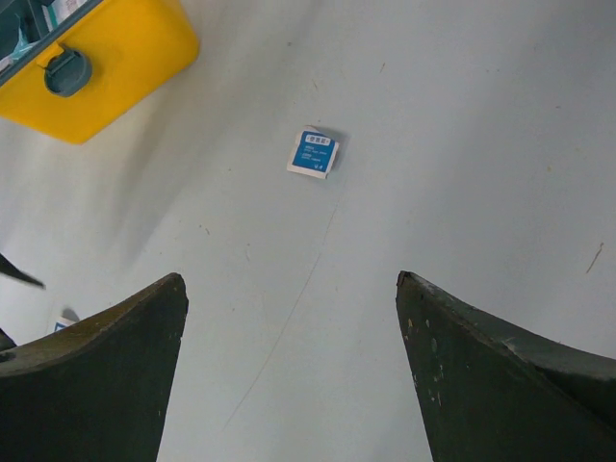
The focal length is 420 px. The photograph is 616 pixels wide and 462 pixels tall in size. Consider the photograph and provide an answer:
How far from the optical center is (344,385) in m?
0.36

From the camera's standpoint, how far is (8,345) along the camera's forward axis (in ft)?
1.59

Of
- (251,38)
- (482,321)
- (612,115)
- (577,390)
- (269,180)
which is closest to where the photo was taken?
(577,390)

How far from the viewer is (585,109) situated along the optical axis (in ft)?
1.10

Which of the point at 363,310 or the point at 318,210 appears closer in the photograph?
the point at 363,310

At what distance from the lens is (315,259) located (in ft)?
1.26

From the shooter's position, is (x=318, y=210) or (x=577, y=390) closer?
(x=577, y=390)

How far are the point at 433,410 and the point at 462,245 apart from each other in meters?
0.26

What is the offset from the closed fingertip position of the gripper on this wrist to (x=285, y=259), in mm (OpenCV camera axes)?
(-16, 9, 244)

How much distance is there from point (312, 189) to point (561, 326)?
232mm

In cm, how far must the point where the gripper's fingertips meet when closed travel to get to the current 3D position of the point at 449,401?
6.7

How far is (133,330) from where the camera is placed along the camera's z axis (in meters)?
0.10

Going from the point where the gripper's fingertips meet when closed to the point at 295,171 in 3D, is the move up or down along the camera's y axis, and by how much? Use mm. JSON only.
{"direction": "up", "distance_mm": 75}

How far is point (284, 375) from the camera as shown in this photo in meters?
0.38

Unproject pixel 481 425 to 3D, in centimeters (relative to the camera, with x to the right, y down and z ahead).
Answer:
(3.5, 3.9, 8.4)

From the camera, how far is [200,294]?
415mm

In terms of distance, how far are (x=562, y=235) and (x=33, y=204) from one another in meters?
0.58

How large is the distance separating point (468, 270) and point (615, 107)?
17.0cm

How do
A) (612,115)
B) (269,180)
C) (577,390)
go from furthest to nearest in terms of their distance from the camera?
(269,180), (612,115), (577,390)

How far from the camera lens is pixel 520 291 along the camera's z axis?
12.96 inches

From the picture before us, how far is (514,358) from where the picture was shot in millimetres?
75

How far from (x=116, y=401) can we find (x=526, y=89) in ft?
1.25

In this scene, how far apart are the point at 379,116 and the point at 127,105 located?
0.956 ft

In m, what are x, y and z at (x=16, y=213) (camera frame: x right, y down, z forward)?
(-0.376, -0.023, 0.516)

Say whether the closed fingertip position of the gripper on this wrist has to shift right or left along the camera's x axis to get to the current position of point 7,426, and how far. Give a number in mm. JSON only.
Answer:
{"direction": "left", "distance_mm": 36}

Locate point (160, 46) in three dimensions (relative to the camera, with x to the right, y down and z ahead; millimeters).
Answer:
(-152, -190, 419)

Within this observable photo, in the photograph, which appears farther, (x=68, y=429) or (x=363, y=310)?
(x=363, y=310)
